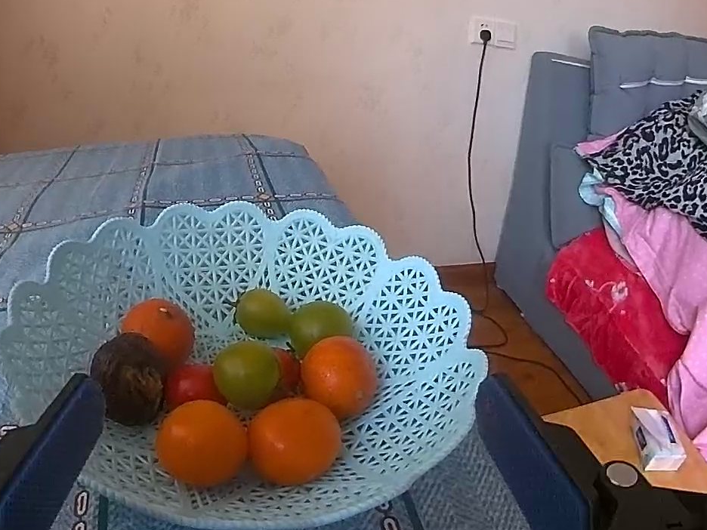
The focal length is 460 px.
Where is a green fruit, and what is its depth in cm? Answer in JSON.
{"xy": [246, 372], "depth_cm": 18.7}
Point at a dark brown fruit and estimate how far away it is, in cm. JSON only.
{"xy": [129, 368], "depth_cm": 18.3}
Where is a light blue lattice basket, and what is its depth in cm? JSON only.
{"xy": [196, 260], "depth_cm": 28.6}
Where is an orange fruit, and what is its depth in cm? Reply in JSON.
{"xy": [292, 433], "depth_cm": 16.8}
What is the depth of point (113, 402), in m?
0.179
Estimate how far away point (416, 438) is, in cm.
17.3
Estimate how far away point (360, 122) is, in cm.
135.0
